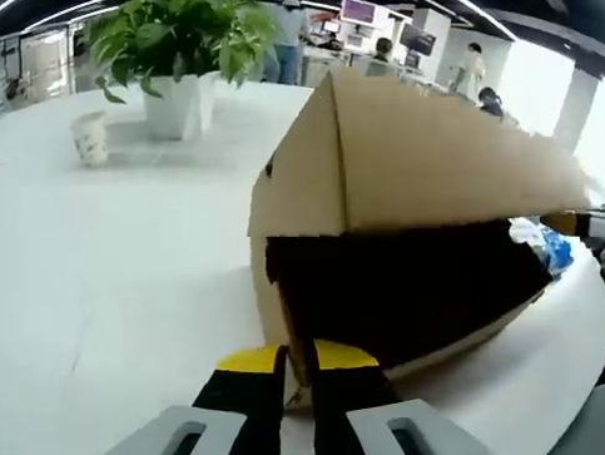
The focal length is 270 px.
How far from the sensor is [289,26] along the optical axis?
2047mm

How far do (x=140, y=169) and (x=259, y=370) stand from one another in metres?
0.393

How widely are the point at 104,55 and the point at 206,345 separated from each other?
0.415m

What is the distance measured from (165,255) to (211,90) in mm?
345

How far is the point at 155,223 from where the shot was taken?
28.2cm

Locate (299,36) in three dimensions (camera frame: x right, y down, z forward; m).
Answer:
(-0.003, -1.908, 2.172)

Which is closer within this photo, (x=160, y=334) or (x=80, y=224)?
(x=160, y=334)

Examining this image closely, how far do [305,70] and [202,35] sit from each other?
2883 mm

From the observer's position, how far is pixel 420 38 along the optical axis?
279.5 centimetres

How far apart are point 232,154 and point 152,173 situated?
0.140 meters

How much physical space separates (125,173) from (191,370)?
32.6 centimetres

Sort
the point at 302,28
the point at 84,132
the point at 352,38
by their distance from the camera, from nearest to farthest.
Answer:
the point at 84,132 → the point at 302,28 → the point at 352,38

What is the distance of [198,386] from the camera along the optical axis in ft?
0.542

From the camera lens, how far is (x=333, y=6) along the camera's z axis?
4.660 metres

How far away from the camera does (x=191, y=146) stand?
43.6 cm

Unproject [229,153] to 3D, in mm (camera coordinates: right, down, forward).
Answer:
(-124, -127, 433)

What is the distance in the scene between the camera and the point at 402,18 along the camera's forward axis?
4.689 metres

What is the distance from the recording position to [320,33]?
4920 mm

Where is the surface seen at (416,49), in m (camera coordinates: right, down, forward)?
(1.658, -2.524, 2.914)

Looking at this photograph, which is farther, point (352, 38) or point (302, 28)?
point (352, 38)

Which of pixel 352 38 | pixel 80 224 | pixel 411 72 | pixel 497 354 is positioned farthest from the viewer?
pixel 411 72

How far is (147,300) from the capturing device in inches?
8.26

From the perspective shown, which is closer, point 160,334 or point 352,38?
point 160,334
